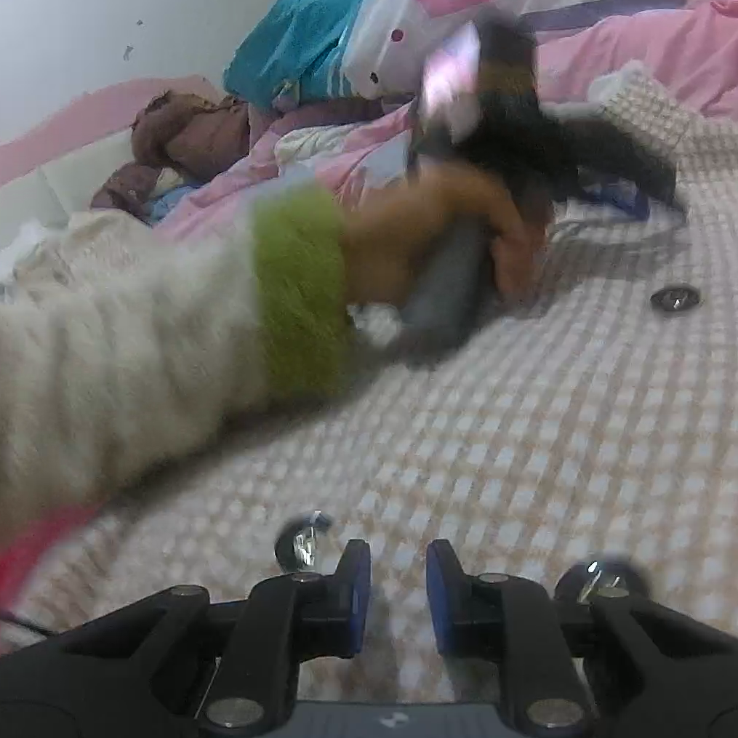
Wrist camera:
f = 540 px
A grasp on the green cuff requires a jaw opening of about 4.2 cm.
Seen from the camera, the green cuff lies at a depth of 24.9 cm.
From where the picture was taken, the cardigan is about 17.1 cm away.
